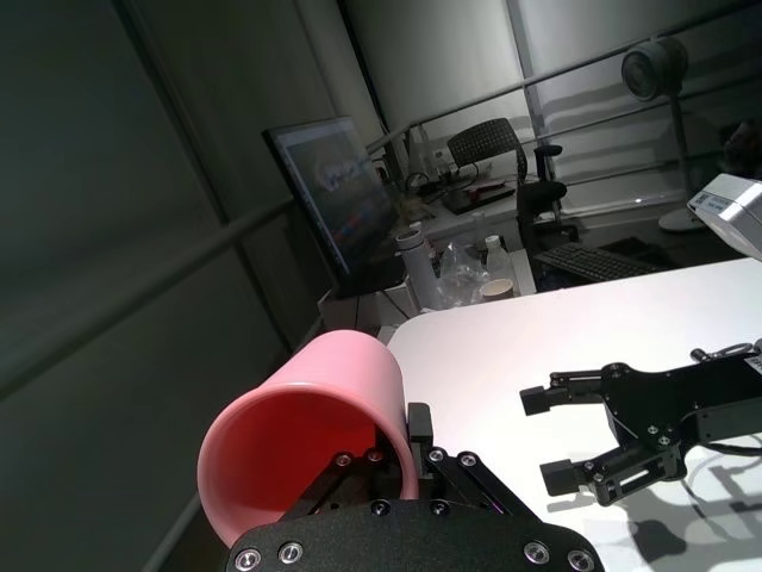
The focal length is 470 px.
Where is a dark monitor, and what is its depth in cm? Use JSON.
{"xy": [324, 161], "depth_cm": 117.8}
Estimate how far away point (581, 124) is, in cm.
284.6
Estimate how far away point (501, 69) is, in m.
2.83
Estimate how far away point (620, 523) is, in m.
0.35
